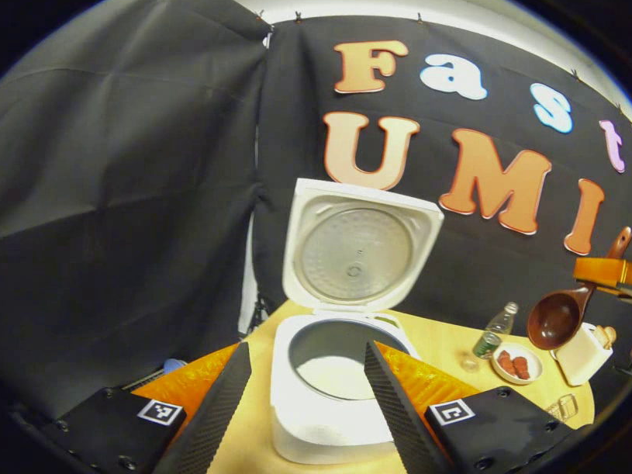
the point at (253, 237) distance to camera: 1.163 meters
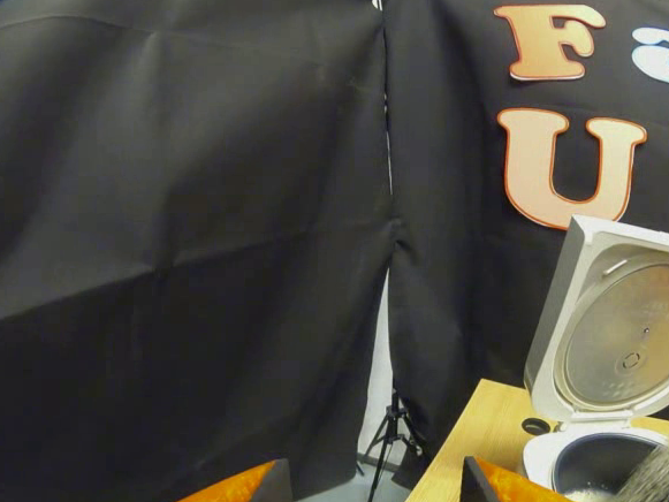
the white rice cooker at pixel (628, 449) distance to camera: 0.284 meters
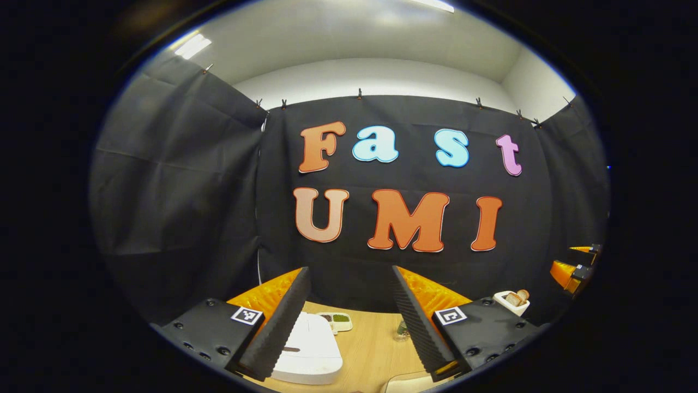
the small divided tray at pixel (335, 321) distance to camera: 0.621 meters
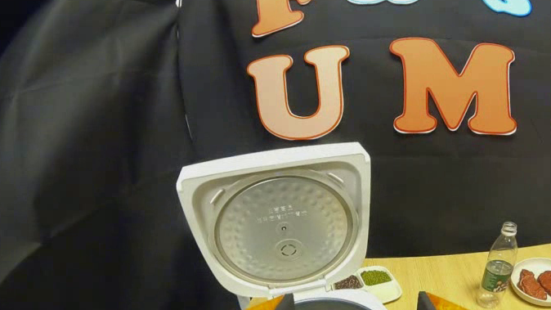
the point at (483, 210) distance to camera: 0.563 meters
